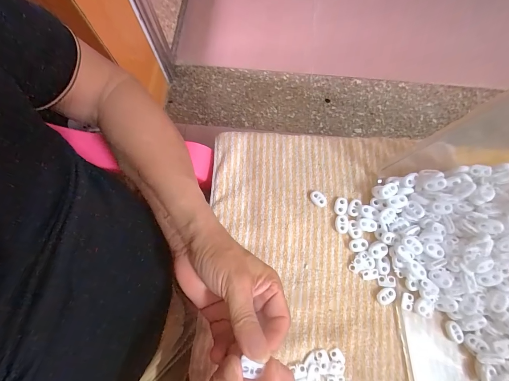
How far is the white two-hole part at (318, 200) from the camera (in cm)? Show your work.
Edge pixels: (310, 192), (325, 206)
Physical size ≈ 2.5 cm
Size in the image = sqrt((325 - 310)^2 + (206 - 192)^2) = 21 px
Focal length ≈ 260 px
Depth = focal length * physical size / size in the image = 260 * 2.5 / 21 = 31.0 cm
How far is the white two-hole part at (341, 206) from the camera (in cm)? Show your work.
Edge pixels: (341, 197), (341, 215)
Physical size ≈ 2.2 cm
Size in the image = 215 - 197 = 18 px
Depth = focal length * physical size / size in the image = 260 * 2.2 / 18 = 31.8 cm
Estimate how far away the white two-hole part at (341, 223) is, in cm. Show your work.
Edge pixels: (341, 215), (341, 234)
Physical size ≈ 2.3 cm
Size in the image = 234 - 215 = 19 px
Depth = focal length * physical size / size in the image = 260 * 2.3 / 19 = 31.5 cm
